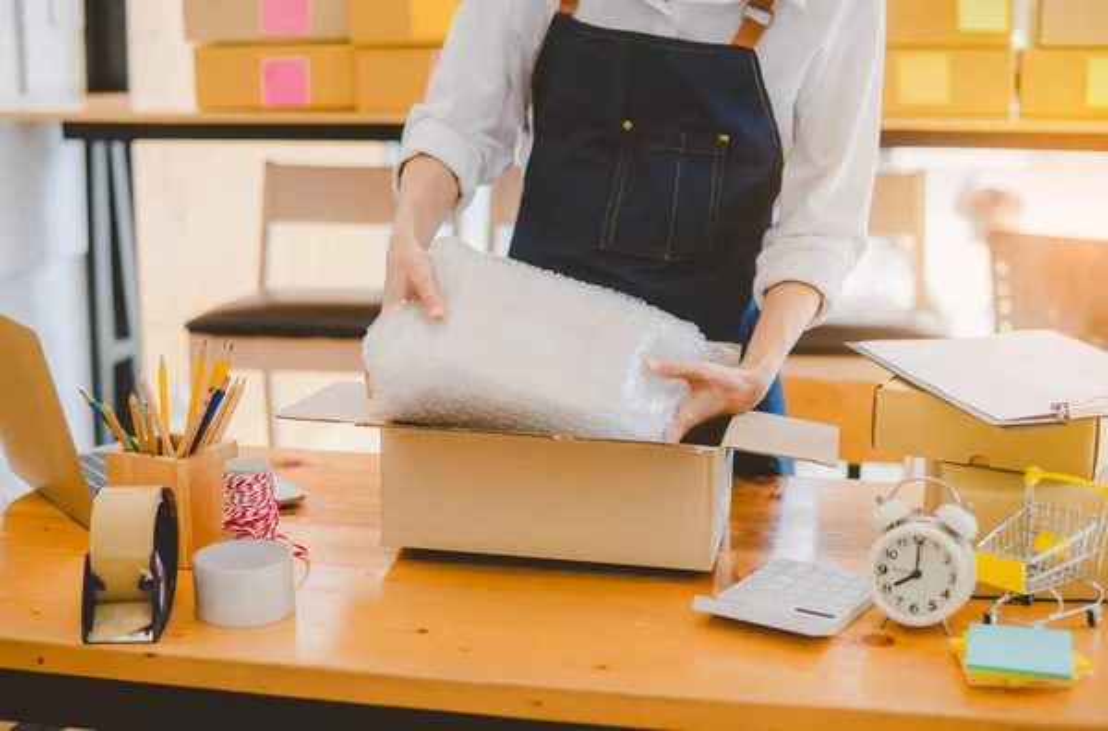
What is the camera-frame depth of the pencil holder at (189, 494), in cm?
234.7
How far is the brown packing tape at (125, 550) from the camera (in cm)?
220.3
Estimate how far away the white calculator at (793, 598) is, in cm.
224.5
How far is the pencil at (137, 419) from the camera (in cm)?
234.1
